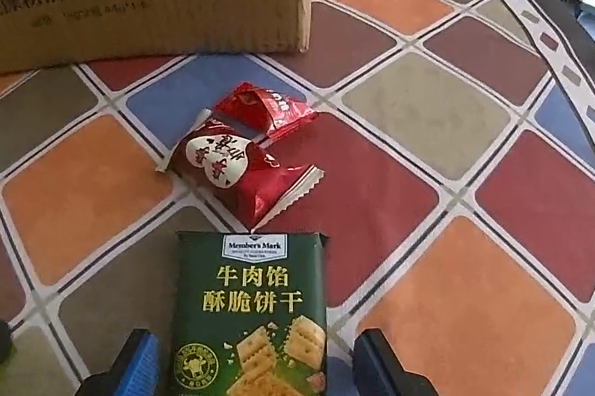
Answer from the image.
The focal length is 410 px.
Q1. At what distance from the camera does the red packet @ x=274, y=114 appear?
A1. 0.160 m

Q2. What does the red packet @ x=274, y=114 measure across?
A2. 0.018 m

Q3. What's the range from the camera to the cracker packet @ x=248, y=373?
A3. 0.112 m

